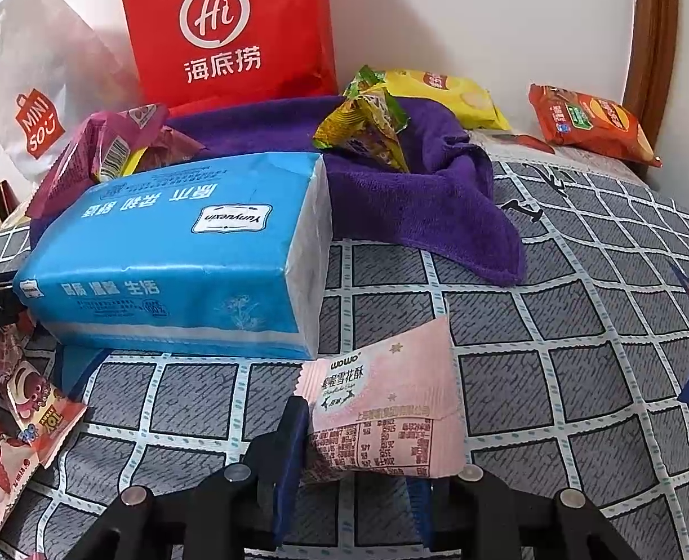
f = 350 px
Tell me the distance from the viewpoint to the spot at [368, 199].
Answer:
0.177 m
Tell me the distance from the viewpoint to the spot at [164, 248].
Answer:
0.109 m
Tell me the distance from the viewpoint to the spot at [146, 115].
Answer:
0.213 m
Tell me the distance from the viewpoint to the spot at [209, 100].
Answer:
0.341 m
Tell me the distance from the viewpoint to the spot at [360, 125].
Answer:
0.204 m
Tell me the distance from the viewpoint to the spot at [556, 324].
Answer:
0.140 m
